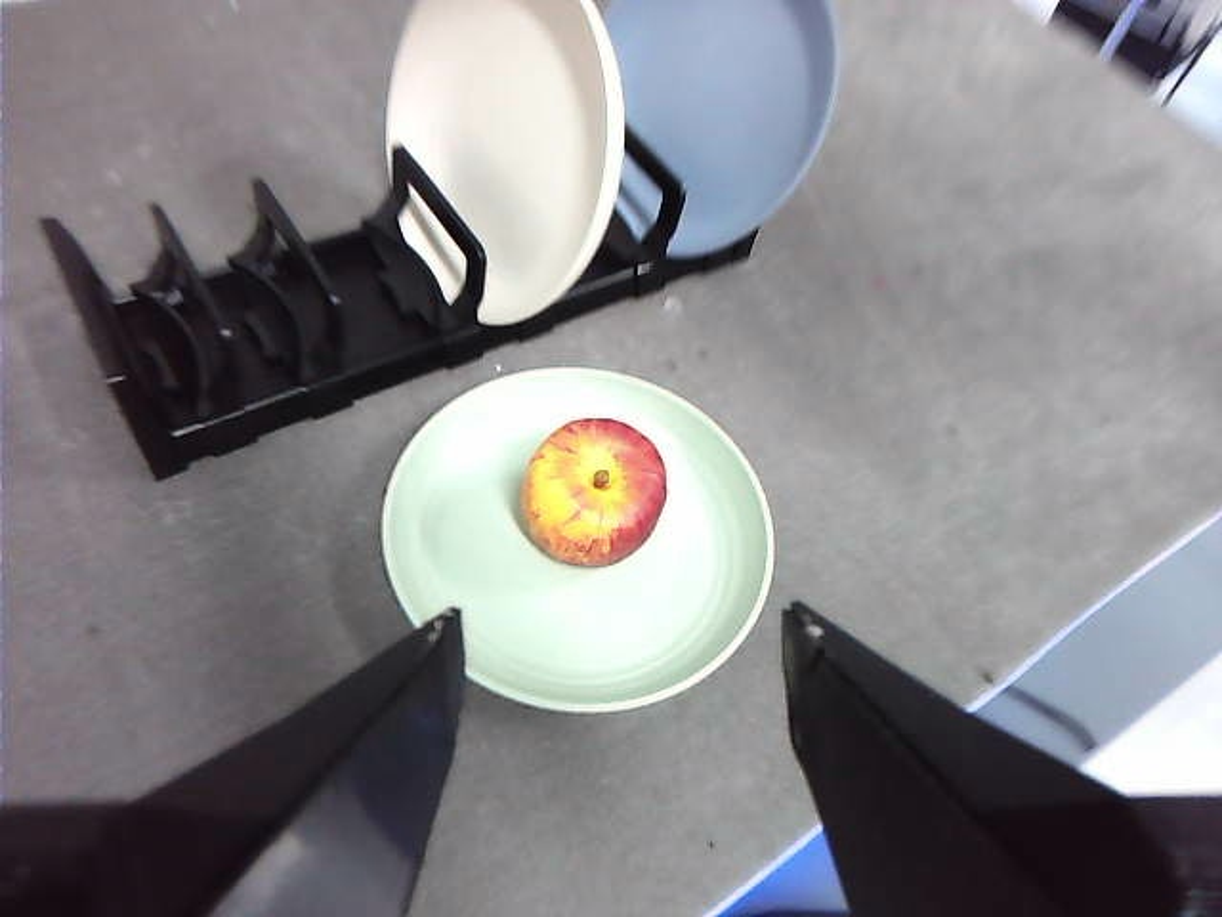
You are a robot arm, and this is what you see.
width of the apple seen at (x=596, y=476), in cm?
7
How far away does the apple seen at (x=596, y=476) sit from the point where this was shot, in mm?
404
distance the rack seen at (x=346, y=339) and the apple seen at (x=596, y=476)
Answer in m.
0.16
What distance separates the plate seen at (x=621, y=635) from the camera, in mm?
430
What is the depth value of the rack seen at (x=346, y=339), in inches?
18
